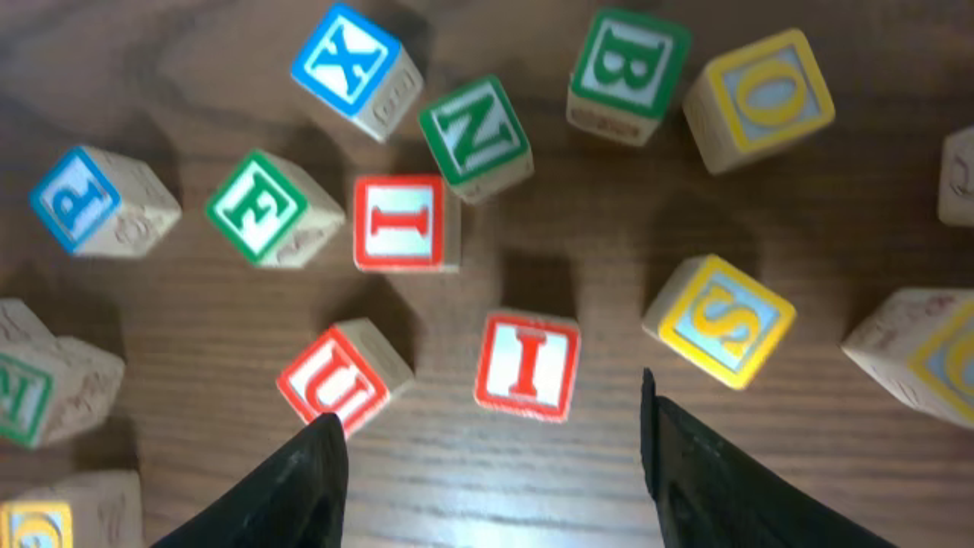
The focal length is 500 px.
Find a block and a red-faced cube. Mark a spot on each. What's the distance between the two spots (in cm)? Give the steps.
Block: pixel (719, 317), depth ≈ 14.7 cm
Red-faced cube: pixel (528, 352), depth ≈ 15.5 cm
Gap across the image ≈ 5.7 cm
Depth gap = 15.5 − 14.7 = 0.8 cm
Total distance = √(gap across the image² + depth gap²) = √(5.7² + 0.8²) = 5.8 cm
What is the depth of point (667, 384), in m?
0.18
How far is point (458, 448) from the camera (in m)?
0.19
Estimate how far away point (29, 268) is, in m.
0.22
